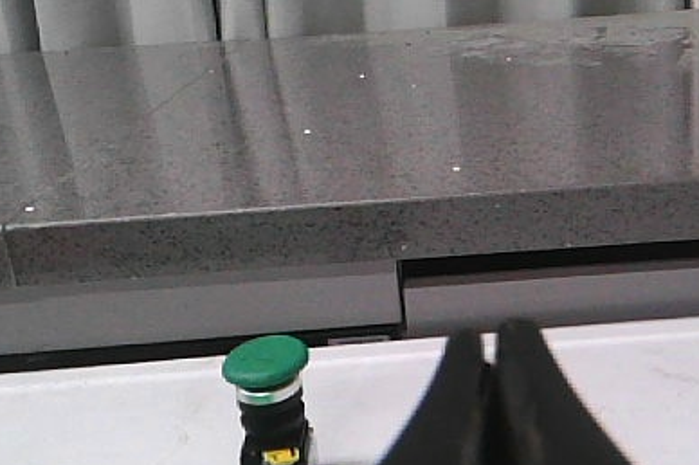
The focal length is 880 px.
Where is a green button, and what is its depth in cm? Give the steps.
Position in the image: (267, 361)
Opposite edges: (222, 373), (308, 352)
Size in pixels = sqrt((308 - 222)**2 + (373 - 352)**2) = 89 px
True size ~ 3.8 cm
Distance = focal length * true size / size in pixels = 880 * 3.8 / 89 = 37.6 cm
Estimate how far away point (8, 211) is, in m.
0.55
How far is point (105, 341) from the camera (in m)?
0.56
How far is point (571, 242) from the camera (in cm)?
53.7
